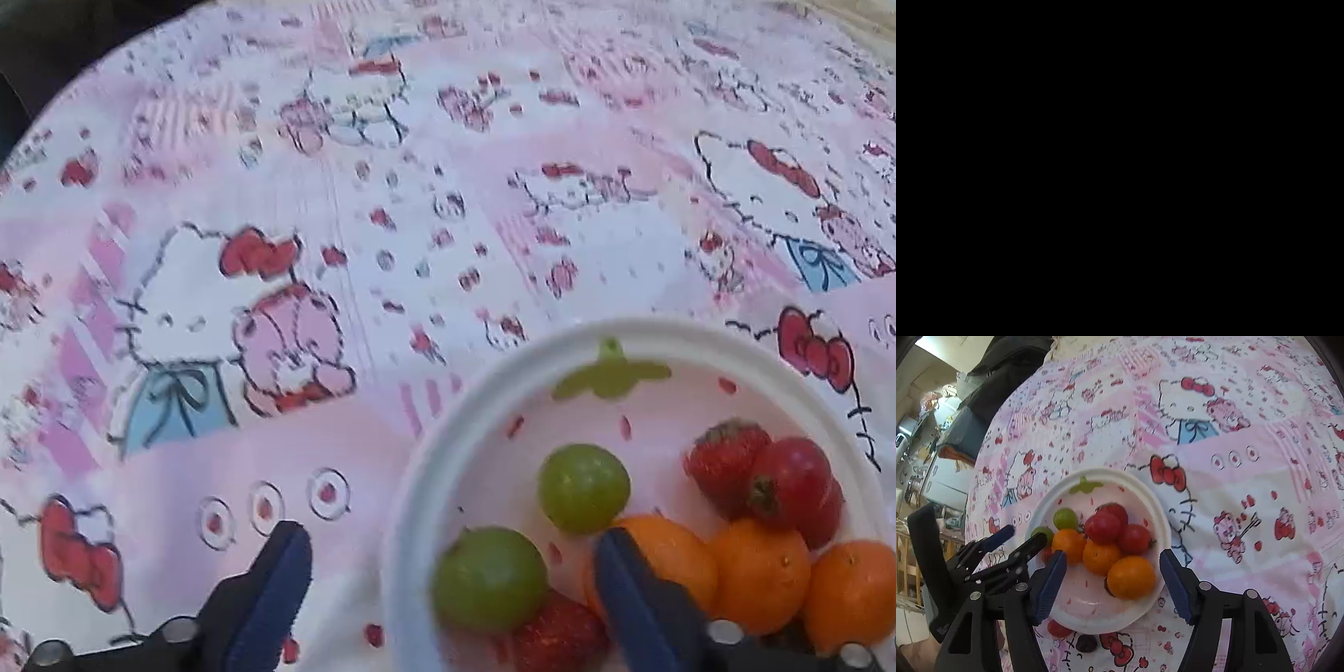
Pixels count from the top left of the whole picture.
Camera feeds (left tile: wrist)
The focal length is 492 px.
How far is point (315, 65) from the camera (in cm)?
31.8
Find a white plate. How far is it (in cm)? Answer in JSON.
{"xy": [607, 345], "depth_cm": 18.1}
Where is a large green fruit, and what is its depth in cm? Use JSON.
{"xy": [490, 590], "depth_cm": 13.3}
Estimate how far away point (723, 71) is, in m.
0.310
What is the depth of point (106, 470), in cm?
15.4
